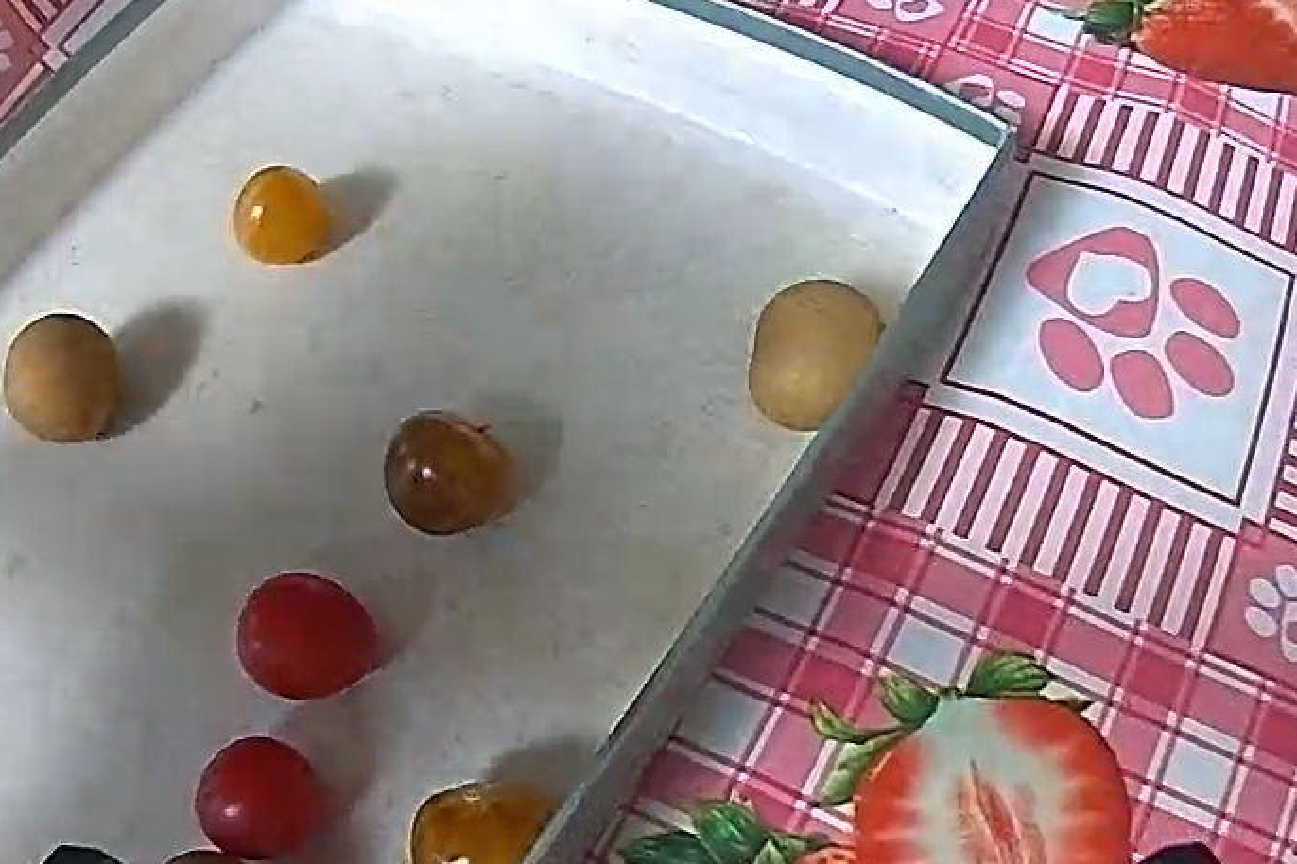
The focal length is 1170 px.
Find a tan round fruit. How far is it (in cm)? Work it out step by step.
Position in the image: (817, 333)
Edge pixels: (760, 410), (850, 286)
Apparent span = √((850 - 760)² + (410 - 286)²) = 153 px
Real span ≈ 2.8 cm
Distance = focal length × real span / apparent span = 1170 × 2.8 / 153 = 21.4 cm
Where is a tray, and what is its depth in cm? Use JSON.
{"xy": [575, 171], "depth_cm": 25.0}
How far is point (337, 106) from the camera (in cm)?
27.1
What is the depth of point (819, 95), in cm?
22.6
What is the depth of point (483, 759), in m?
0.196
